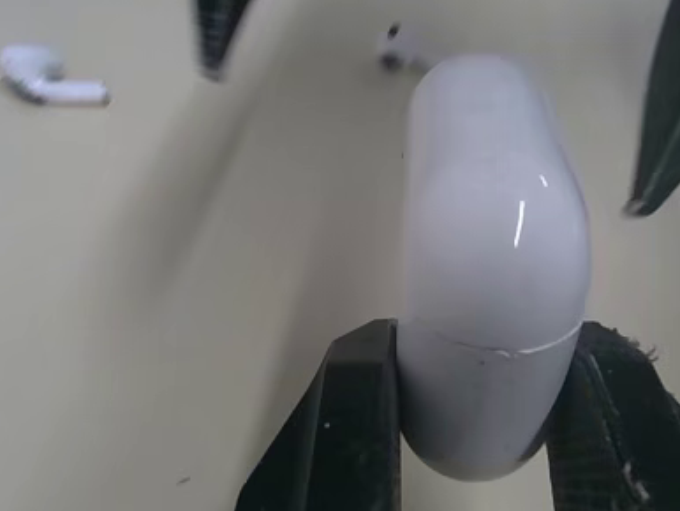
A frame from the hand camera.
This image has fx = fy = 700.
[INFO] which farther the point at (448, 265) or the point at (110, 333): The point at (110, 333)
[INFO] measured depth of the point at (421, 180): 7.3 cm
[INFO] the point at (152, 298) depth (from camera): 15.8 cm
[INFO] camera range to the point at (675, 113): 10.0 cm
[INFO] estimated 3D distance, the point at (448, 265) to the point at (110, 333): 10.2 cm
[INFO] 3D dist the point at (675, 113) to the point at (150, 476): 10.7 cm
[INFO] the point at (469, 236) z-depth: 6.7 cm
